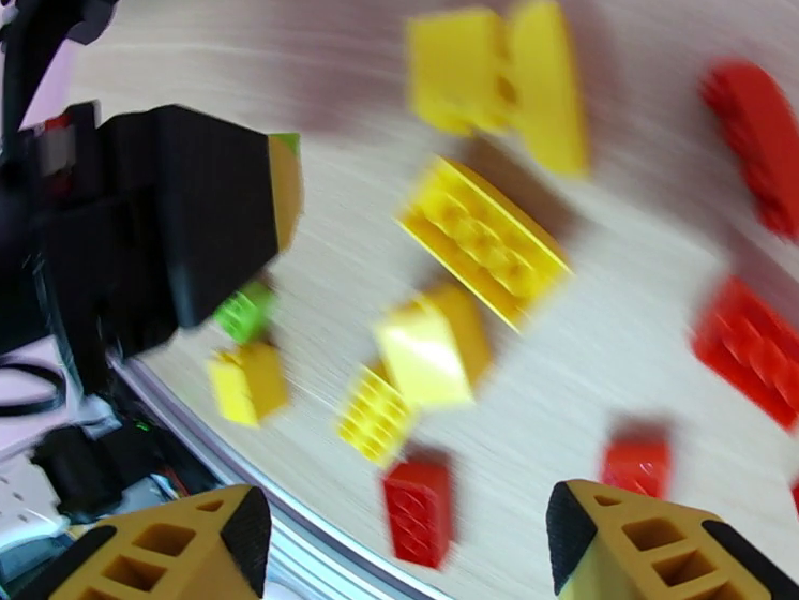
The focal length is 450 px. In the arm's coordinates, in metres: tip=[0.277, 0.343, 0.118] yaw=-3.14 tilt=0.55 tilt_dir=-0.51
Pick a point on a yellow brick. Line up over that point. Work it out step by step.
Yellow brick: pixel (246, 374)
Where the gripper would land: (532, 351)
Gap right in the image ≈ -0.147 m
Gap up in the image ≈ -0.031 m
Image right, in the arm's axes = (cos(yaw), sin(yaw)) = (cos(-3.14), sin(-3.14)) = (-1.000, -0.002)
Image up, in the arm's axes = (-sin(yaw), cos(yaw)) = (0.002, -1.000)
Move = gap right * image right + gap up * image up = -0.147 * (-1.000, -0.002) + (-0.031) * (0.002, -1.000) = (0.147, 0.031) m
Goal = tip + move = (0.277, 0.343) + (0.147, 0.031) = (0.424, 0.374) m
Distance to move = sqrt(0.147^2 + 0.031^2) = 0.150 m
Lined up before the move (within 0.02 m)? 0.150 >= 0.02, so no
